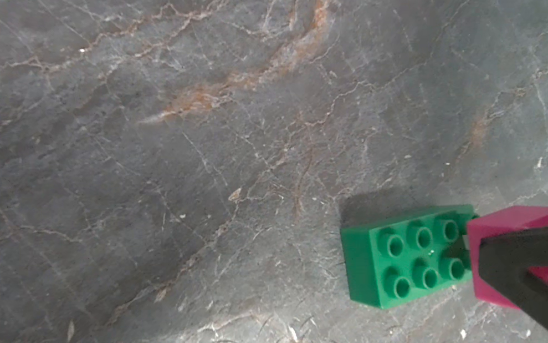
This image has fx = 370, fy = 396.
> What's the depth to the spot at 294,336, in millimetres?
158 millimetres
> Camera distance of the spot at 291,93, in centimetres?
17 centimetres
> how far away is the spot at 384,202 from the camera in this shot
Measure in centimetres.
19 centimetres
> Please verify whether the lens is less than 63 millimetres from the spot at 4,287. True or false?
false
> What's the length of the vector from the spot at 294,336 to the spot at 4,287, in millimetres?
113 millimetres
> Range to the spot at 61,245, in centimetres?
12 centimetres
